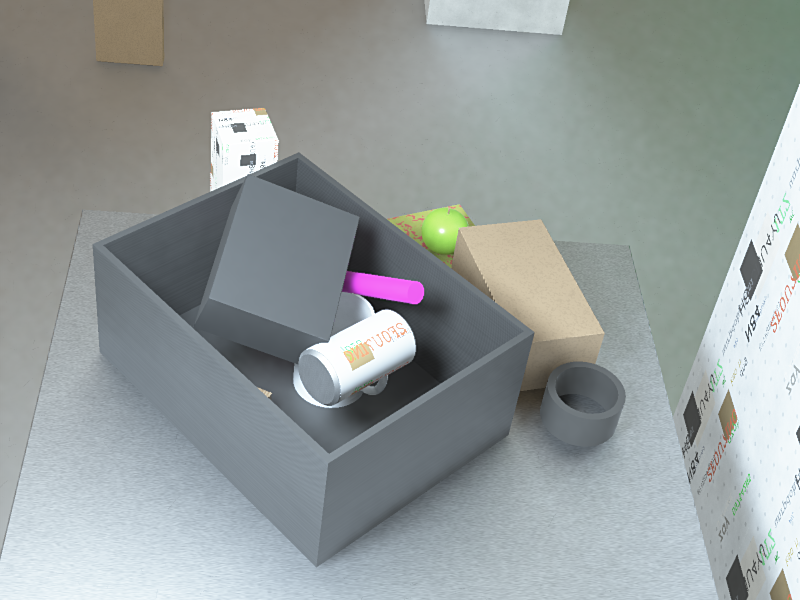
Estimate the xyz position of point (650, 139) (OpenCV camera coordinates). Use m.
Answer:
(0.660, -0.423, 3.372)

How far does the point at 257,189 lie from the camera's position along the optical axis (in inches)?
55.77

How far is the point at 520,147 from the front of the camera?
3279mm

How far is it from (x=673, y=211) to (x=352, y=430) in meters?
1.854

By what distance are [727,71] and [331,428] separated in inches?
100.02

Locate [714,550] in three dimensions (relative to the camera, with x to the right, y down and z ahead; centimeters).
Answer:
(45.4, 36.2, 184.9)

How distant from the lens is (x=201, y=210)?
1511mm

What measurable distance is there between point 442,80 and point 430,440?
223.0 centimetres

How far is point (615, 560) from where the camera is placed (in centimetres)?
139.8

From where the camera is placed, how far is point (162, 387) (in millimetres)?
1446

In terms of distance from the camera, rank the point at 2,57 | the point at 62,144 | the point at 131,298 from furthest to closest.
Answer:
the point at 2,57
the point at 62,144
the point at 131,298

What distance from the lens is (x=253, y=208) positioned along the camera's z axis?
1.403 metres

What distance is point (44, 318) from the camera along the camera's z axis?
264.1 centimetres

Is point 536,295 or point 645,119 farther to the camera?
point 645,119

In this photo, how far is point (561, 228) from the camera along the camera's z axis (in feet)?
10.015

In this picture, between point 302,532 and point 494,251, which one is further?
point 494,251

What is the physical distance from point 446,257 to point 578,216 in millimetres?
1411
